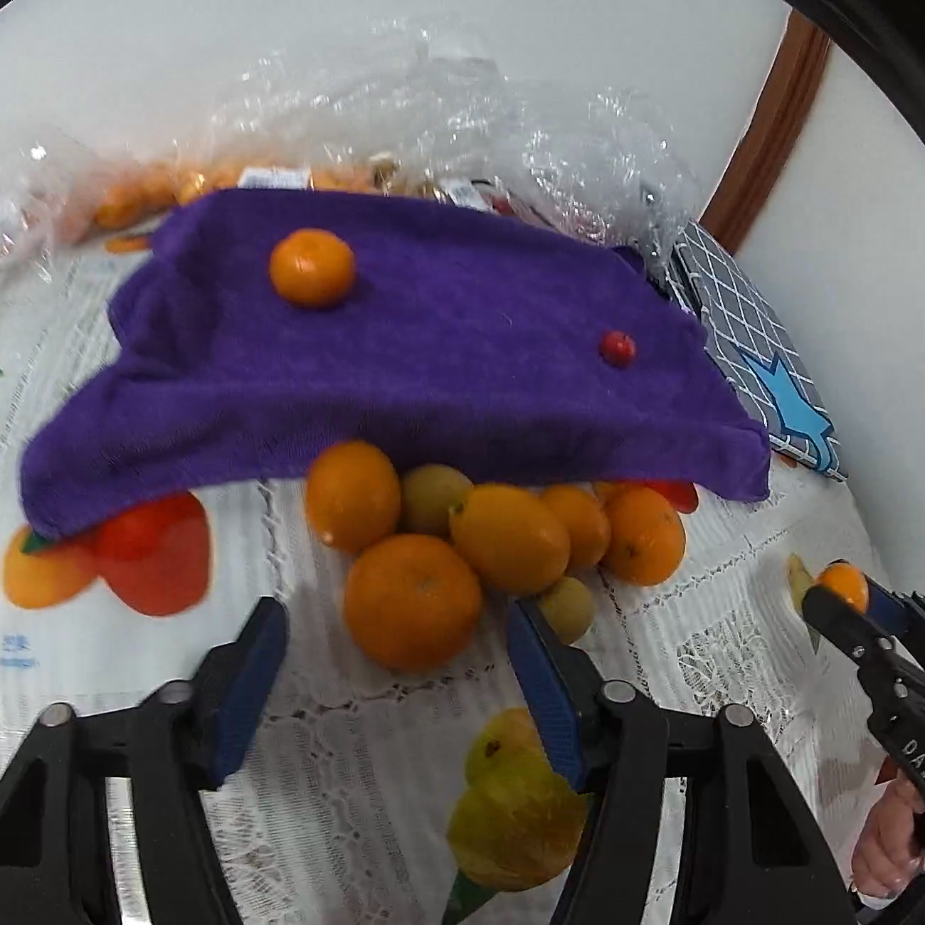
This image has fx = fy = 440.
**Is the left half of the image free of the small red fruit at (618, 349)?**
Yes

**For which would a laser rangefinder at the camera measure a shorter light flight time: the large orange at (412, 602) or the small red fruit at (618, 349)?**
The large orange

**To keep the large orange at (412, 602) from colliding with the small red fruit at (618, 349), which sideways direction in the image should it not be moved, right or left?**
Right

